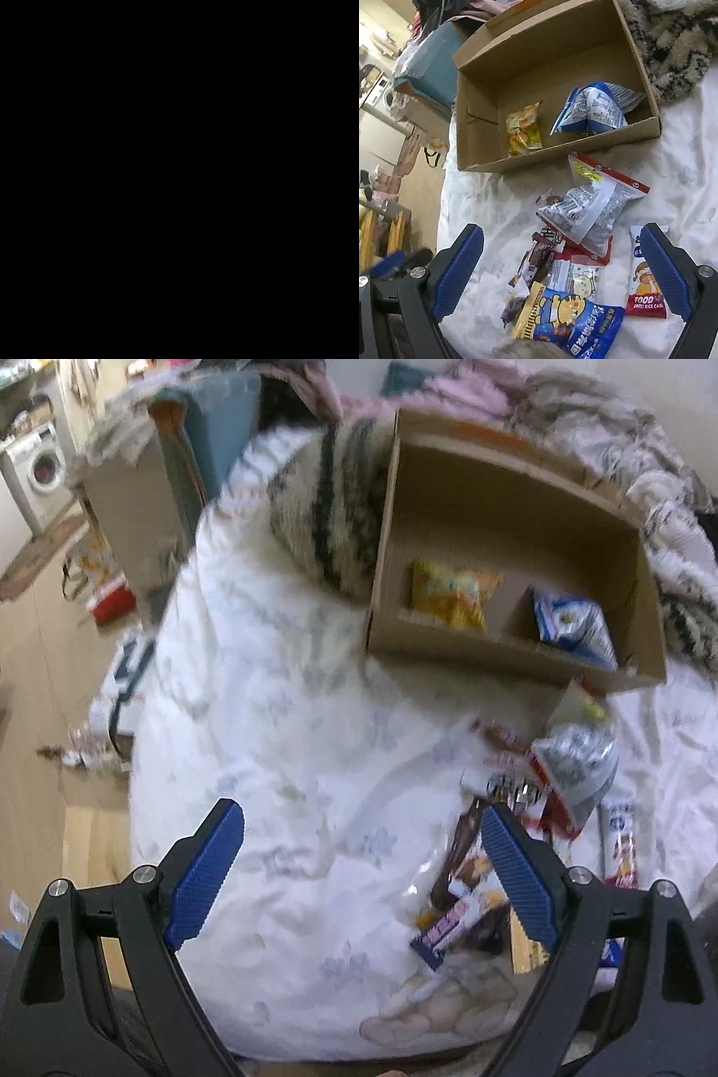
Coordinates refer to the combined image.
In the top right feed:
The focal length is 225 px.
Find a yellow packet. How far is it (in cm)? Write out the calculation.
Position in the image: (524, 132)
Edges: (506, 129), (539, 128)
Size in the image = sqrt((539 - 506)^2 + (129 - 128)^2) = 33 px
Physical size: about 5.2 cm
Distance = focal length * physical size / size in the image = 225 * 5.2 / 33 = 35.5 cm
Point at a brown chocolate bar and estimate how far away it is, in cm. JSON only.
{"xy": [540, 257], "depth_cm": 26.1}
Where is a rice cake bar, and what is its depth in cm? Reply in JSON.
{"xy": [643, 284], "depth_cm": 19.4}
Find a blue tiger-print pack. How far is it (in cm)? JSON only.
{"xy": [570, 328], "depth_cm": 17.9}
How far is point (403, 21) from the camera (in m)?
2.389
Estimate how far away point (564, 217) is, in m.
0.236
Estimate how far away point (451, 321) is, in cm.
29.4
